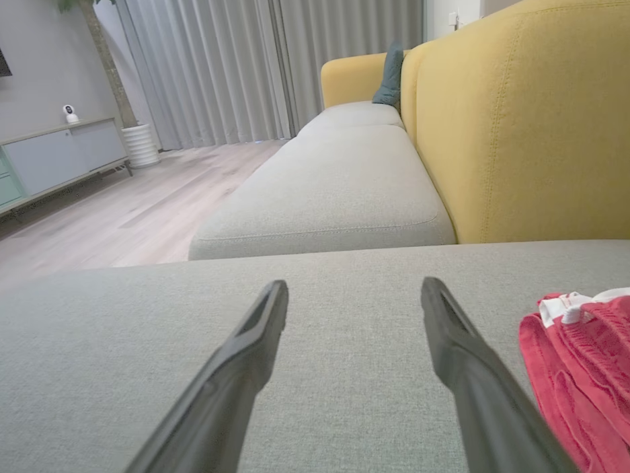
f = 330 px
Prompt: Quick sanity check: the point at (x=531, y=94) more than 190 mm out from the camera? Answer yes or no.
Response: Yes.

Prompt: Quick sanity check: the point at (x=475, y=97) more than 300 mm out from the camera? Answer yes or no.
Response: Yes.

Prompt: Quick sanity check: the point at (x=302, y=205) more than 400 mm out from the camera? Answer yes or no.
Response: Yes.

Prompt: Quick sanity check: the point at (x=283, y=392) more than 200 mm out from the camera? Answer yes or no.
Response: Yes.

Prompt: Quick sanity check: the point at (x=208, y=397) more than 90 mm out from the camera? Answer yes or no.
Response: No.

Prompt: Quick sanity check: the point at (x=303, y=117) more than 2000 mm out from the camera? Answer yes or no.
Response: Yes.

